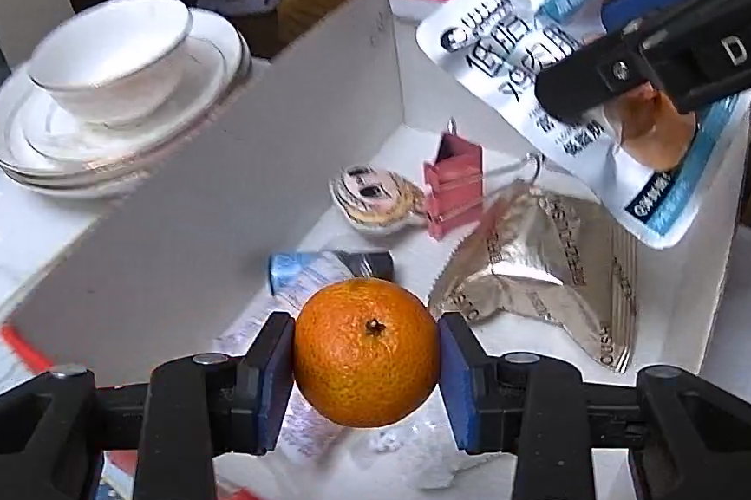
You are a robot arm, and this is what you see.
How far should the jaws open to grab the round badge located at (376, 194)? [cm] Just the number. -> 4.9
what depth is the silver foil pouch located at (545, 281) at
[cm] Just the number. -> 28.5
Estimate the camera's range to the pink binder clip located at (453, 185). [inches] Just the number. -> 13.2
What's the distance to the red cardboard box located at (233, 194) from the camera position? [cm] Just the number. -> 30.3
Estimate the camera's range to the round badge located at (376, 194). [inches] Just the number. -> 13.4
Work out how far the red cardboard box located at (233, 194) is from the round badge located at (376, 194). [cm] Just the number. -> 7.8
